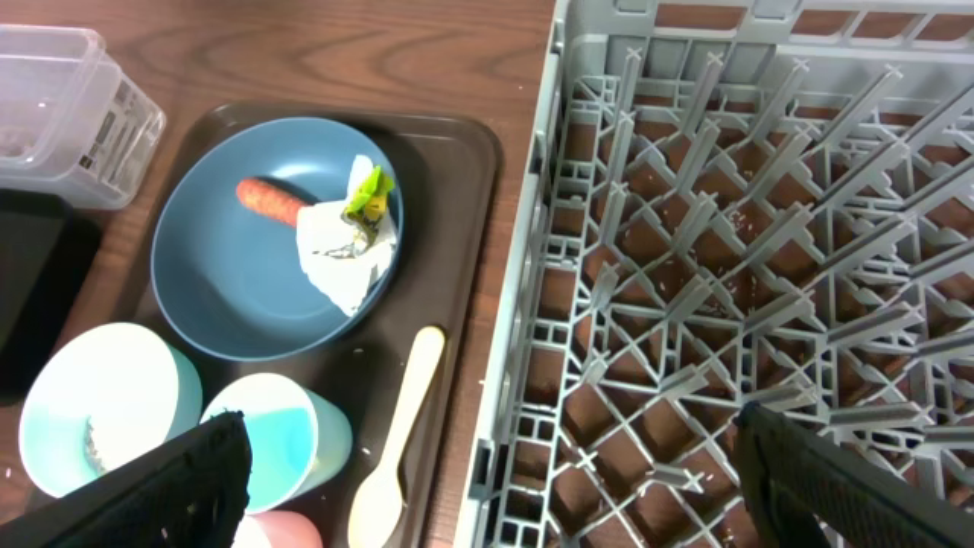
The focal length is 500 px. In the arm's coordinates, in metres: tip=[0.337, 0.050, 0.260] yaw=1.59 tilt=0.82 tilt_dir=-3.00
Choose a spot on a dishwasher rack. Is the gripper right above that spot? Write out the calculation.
Dishwasher rack: at (741, 256)
Going straight down, the gripper lands at: (534, 464)
Error right in the picture ≈ 0.158 m
Error up in the picture ≈ 0.144 m
Picture right, in the arm's axes = (cos(yaw), sin(yaw)) = (cos(1.59), sin(1.59)) = (-0.019, 1.000)
Picture up, in the arm's axes = (-sin(yaw), cos(yaw)) = (-1.000, -0.019)
Move = error right * picture right + error up * picture up = 0.158 * (-0.019, 1.000) + 0.144 * (-1.000, -0.019) = (-0.147, 0.155) m
Target = tip + move = (0.337, 0.050) + (-0.147, 0.155) = (0.190, 0.205) m
Distance to move = sqrt((-0.147)^2 + 0.155^2) = 0.214 m
Lined up (within 0.02 m)? 0.214 >= 0.02, so no
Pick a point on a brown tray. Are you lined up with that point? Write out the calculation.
Brown tray: at (442, 149)
Going straight down, the gripper lands at: (534, 464)
Error right in the picture ≈ -0.073 m
Error up in the picture ≈ 0.258 m
Picture right, in the arm's axes = (cos(yaw), sin(yaw)) = (cos(1.59), sin(1.59)) = (-0.019, 1.000)
Picture up, in the arm's axes = (-sin(yaw), cos(yaw)) = (-1.000, -0.019)
Move = error right * picture right + error up * picture up = -0.073 * (-0.019, 1.000) + 0.258 * (-1.000, -0.019) = (-0.257, -0.078) m
Target = tip + move = (0.337, 0.050) + (-0.257, -0.078) = (0.080, -0.028) m
Distance to move = sqrt((-0.257)^2 + (-0.078)^2) = 0.269 m
Lined up (within 0.02 m)? 0.269 >= 0.02, so no
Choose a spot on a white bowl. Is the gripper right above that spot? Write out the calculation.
White bowl: at (116, 393)
Going straight down, the gripper lands at: (534, 464)
Error right in the picture ≈ -0.329 m
Error up in the picture ≈ 0.049 m
Picture right, in the arm's axes = (cos(yaw), sin(yaw)) = (cos(1.59), sin(1.59)) = (-0.019, 1.000)
Picture up, in the arm's axes = (-sin(yaw), cos(yaw)) = (-1.000, -0.019)
Move = error right * picture right + error up * picture up = -0.329 * (-0.019, 1.000) + 0.049 * (-1.000, -0.019) = (-0.043, -0.330) m
Target = tip + move = (0.337, 0.050) + (-0.043, -0.330) = (0.294, -0.280) m
Distance to move = sqrt((-0.043)^2 + (-0.330)^2) = 0.333 m
Lined up (within 0.02 m)? 0.333 >= 0.02, so no
